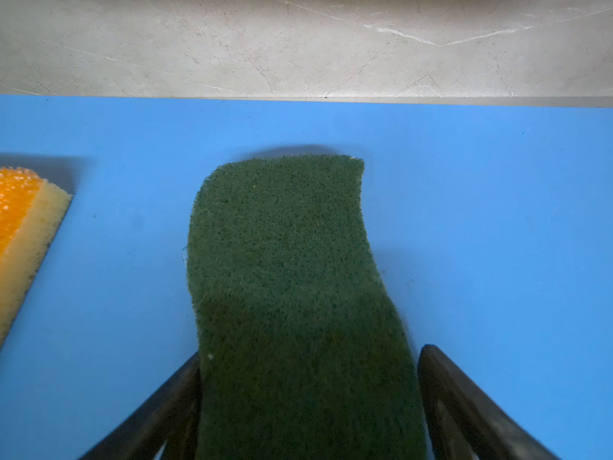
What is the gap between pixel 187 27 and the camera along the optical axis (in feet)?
0.96

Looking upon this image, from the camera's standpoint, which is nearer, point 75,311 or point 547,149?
point 75,311

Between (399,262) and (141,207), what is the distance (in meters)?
0.12

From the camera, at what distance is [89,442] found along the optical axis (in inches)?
3.73

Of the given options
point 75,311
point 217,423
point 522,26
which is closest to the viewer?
point 217,423

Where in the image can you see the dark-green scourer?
(294, 298)

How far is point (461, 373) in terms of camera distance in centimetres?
7.8

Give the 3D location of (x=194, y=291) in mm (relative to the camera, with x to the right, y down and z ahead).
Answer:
(-38, 20, 92)

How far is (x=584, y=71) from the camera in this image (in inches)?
13.12

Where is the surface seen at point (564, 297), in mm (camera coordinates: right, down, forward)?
(113, 28, 109)

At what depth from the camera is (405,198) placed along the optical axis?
127 mm

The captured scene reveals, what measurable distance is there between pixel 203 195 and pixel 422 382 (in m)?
0.11

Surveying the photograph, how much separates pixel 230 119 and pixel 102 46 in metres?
0.30

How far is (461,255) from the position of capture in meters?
0.12

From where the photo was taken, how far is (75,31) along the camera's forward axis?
0.977ft

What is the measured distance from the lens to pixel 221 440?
74 mm

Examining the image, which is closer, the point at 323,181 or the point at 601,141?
the point at 323,181

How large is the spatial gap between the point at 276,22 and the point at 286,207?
11.03 inches
